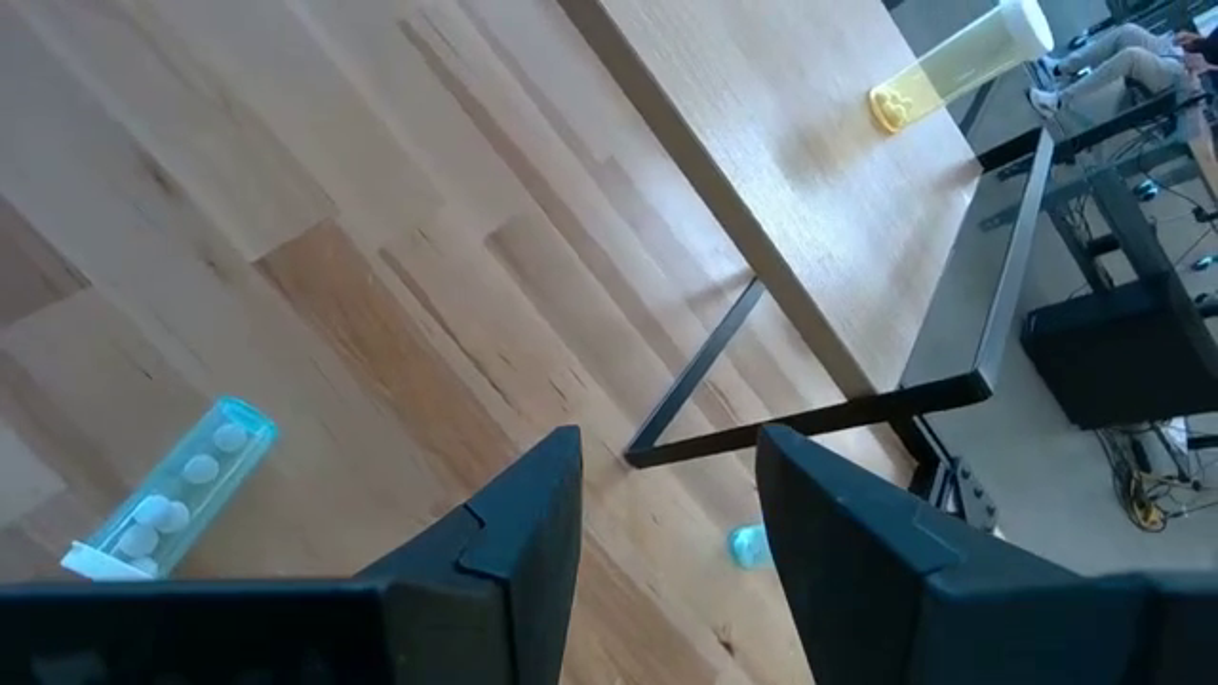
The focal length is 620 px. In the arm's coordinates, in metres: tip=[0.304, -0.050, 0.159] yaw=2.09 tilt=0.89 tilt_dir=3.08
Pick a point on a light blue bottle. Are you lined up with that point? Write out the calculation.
Light blue bottle: pixel (170, 484)
Spot straight below the gripper: (403, 510)
Error right in the picture: about -0.079 m
Error up in the picture: about 0.003 m
Picture right, in the arm's axes = (cos(yaw), sin(yaw)) = (cos(2.09), sin(2.09)) = (-0.496, 0.868)
Picture up, in the arm's axes = (-sin(yaw), cos(yaw)) = (-0.868, -0.496)
Move = error right * picture right + error up * picture up = -0.079 * (-0.496, 0.868) + 0.003 * (-0.868, -0.496) = (0.037, -0.070) m
New position = tip + move = (0.304, -0.050) + (0.037, -0.070) = (0.341, -0.120) m
Length of the move = sqrt(0.037^2 + (-0.070)^2) = 0.079 m
Lined up (within 0.02 m)? 0.079 >= 0.02, so no
